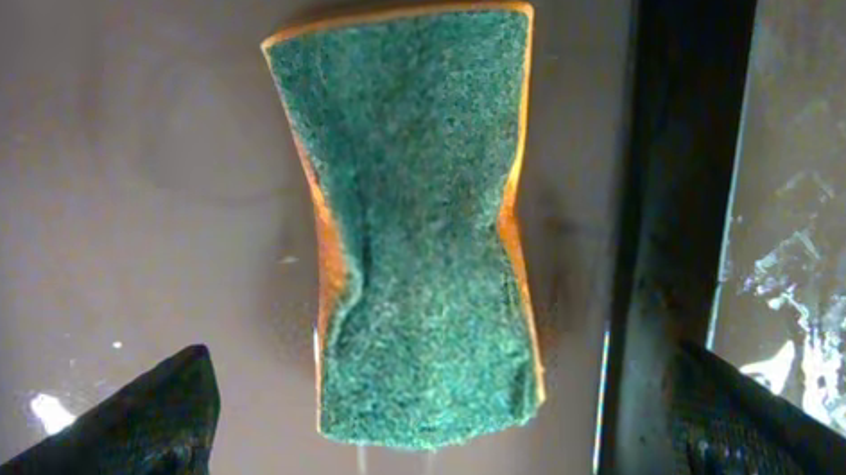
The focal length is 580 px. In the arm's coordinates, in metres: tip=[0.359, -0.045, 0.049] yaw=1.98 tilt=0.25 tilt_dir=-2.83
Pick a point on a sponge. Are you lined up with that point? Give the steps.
Sponge: pixel (414, 266)
Going straight down, the gripper lands at: (436, 301)
Error right in the picture: about -0.004 m
Error up in the picture: about 0.008 m
Picture right, in the arm's axes = (cos(yaw), sin(yaw)) = (cos(1.98), sin(1.98)) = (-0.398, 0.917)
Picture up, in the arm's axes = (-sin(yaw), cos(yaw)) = (-0.917, -0.398)
Move = error right * picture right + error up * picture up = -0.004 * (-0.398, 0.917) + 0.008 * (-0.917, -0.398) = (-0.006, -0.007) m
Target = tip + move = (0.359, -0.045) + (-0.006, -0.007) = (0.353, -0.052) m
Length of the move = sqrt((-0.006)^2 + (-0.007)^2) = 0.009 m
Lined up (within 0.02 m)? 0.009 < 0.02, so yes
